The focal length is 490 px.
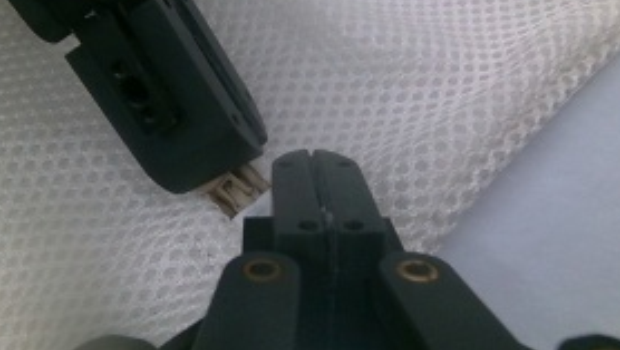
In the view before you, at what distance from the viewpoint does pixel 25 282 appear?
3.77 inches

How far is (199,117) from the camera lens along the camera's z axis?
115 mm

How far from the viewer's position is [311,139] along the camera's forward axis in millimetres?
135

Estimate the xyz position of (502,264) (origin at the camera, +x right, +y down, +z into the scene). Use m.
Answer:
(0.042, 0.020, 0.112)

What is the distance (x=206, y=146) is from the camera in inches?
4.61

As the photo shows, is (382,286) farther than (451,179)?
No

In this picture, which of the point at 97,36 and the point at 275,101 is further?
the point at 275,101

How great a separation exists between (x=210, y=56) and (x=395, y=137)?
0.054 meters

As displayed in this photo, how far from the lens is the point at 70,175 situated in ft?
0.423

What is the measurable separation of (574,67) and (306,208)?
100 millimetres

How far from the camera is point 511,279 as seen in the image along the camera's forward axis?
0.116 m

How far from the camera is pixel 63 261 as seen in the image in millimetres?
100

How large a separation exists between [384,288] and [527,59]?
0.102 metres

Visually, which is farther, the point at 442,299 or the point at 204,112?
the point at 204,112

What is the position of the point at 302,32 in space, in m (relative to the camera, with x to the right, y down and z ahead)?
(-0.003, -0.044, 0.147)

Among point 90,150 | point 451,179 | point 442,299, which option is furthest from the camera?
point 90,150

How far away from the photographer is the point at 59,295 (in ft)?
0.314

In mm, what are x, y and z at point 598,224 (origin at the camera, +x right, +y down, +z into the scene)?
(68, 12, 121)

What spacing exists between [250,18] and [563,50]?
0.091 meters

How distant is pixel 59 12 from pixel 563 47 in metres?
0.132

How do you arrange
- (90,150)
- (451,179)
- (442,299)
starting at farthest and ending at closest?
(90,150) > (451,179) > (442,299)

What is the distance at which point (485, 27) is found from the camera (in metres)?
0.152

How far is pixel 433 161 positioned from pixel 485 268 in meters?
0.024
